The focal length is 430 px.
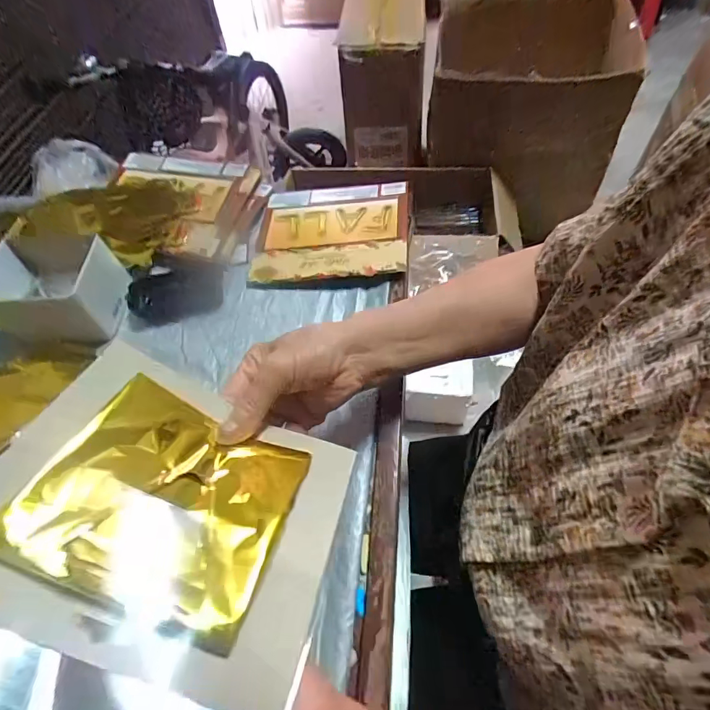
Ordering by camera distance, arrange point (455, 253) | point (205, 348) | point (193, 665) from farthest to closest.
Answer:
point (455, 253) → point (205, 348) → point (193, 665)

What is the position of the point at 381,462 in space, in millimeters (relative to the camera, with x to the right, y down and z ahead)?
(23, 96, 382)

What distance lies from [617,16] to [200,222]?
1.197 metres

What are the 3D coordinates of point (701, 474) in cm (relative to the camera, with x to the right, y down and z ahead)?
(14.2, 4.9, 17.6)

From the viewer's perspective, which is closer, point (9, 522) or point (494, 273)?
point (9, 522)

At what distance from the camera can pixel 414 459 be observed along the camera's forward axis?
603 millimetres

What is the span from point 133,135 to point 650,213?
1.112 metres

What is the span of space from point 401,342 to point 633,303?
0.521 ft

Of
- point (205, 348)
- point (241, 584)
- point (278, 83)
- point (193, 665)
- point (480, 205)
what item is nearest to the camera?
point (193, 665)

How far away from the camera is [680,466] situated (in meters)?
0.184

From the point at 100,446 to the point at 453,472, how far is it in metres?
0.460

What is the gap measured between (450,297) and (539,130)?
1154mm

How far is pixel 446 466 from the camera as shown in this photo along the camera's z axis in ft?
1.962

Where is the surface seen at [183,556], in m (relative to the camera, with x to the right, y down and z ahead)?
(-0.092, 0.109, 0.231)

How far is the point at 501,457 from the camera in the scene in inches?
13.06

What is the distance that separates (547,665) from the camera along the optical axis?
0.235m

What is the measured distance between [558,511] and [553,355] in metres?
0.136

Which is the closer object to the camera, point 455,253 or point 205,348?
point 205,348

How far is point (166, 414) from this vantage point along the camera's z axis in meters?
0.290

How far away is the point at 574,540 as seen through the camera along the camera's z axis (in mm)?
235

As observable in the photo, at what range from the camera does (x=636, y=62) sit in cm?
114.6

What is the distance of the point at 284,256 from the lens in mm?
538

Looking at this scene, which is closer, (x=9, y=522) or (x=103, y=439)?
(x=9, y=522)
